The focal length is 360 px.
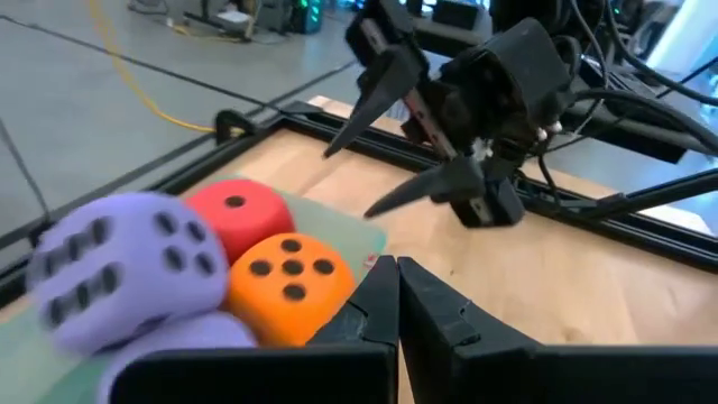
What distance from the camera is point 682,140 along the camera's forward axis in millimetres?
711

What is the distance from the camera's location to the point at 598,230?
0.517 meters

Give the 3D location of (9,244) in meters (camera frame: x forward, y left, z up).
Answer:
(1.355, 1.328, -0.144)

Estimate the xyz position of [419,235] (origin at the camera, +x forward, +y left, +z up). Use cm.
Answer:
(45.2, -7.1, -3.6)

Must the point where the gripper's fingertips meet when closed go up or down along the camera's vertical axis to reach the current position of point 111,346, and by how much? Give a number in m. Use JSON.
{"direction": "down", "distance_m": 0.060}

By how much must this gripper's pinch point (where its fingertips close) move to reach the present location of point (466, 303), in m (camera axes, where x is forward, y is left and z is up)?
(-0.035, -0.011, -0.001)

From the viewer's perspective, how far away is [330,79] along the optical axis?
10.659ft

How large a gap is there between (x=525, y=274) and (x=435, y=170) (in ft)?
0.786

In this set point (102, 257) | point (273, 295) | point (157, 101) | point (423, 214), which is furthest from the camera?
point (157, 101)

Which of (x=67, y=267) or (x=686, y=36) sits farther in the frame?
(x=686, y=36)

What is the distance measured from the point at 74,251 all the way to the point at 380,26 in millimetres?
231

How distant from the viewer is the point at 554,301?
1.317 ft

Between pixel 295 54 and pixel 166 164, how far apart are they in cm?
217.5

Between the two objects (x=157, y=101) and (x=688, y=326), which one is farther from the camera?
(x=157, y=101)

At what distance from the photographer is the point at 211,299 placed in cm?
22.4

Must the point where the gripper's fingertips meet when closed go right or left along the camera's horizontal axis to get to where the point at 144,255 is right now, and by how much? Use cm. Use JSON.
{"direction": "left", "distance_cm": 12.8}

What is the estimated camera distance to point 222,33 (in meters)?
3.708

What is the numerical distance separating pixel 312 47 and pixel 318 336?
425.5 cm

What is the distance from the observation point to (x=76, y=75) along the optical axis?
99.17 inches

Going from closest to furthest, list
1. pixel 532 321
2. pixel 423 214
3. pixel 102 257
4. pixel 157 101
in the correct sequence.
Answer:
pixel 102 257, pixel 532 321, pixel 423 214, pixel 157 101

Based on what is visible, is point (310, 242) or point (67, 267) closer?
point (67, 267)

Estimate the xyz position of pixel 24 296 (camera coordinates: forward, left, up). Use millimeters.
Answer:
(301, 283, -76)

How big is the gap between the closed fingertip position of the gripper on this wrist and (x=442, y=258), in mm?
329

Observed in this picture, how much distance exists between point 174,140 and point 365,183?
1948mm

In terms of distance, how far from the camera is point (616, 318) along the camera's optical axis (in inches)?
15.59

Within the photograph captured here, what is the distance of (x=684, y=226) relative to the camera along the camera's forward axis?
0.549 metres

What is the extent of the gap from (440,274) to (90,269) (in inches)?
12.49
